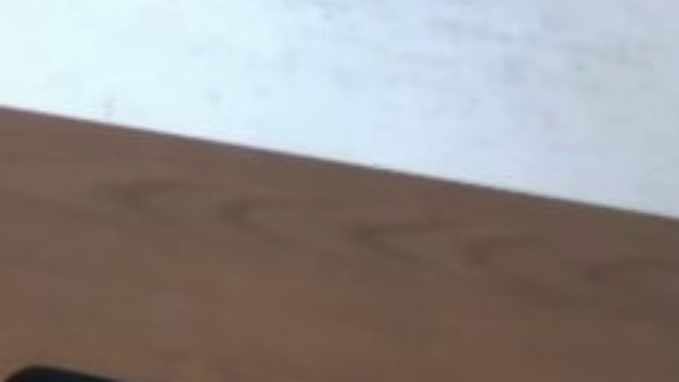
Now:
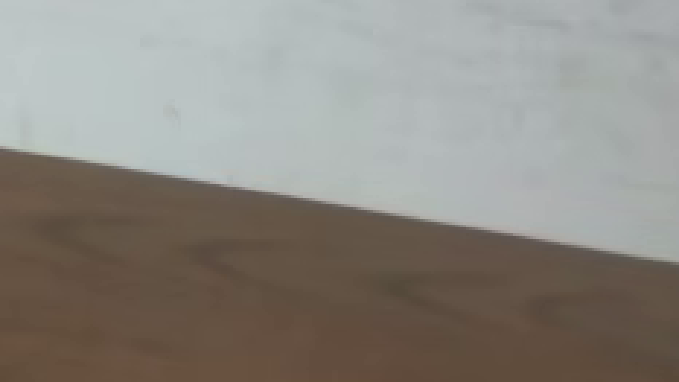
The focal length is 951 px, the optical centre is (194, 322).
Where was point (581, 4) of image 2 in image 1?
[521, 23]
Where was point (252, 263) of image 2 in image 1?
[266, 219]
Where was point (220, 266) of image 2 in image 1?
[243, 223]
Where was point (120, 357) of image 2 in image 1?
[172, 298]
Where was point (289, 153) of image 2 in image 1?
[303, 125]
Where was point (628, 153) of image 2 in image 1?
[559, 127]
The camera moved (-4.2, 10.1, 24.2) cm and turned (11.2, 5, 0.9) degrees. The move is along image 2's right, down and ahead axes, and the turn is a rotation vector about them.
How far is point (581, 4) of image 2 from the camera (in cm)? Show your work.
Match in image 1: (521, 23)
Lens distortion: small
With the camera's turn undone = (521, 23) rotated by (-11.2, -5, -0.9) degrees = (416, 219)
Disparity in y = 219 − 4 = 215 px
Pixels from centre = 219 − 322 = -103 px
Depth = (focal length × move down − pixels from centre × move ahead) ÷ disparity = (951 × 10.1 − (-103) × 24.2) ÷ 215 = (9605.1 − (-2492.6)) ÷ 215 = 12097.7 ÷ 215 = 56.3 cm
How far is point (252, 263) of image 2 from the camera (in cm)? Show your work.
Match in image 1: (266, 219)
Lens distortion: small
With the camera's turn undone = (266, 219) rotated by (-11.2, -5, -0.9) degrees = (182, 405)
Disparity in y = 405 − 263 = 142 px
Pixels from centre = 405 − 322 = 83 px
Depth = (focal length × move down − pixels from centre × move ahead) ÷ disparity = (951 × 10.1 − 83 × 24.2) ÷ 142 = (9605.1 − 2008.6) ÷ 142 = 7596.5 ÷ 142 = 53.5 cm
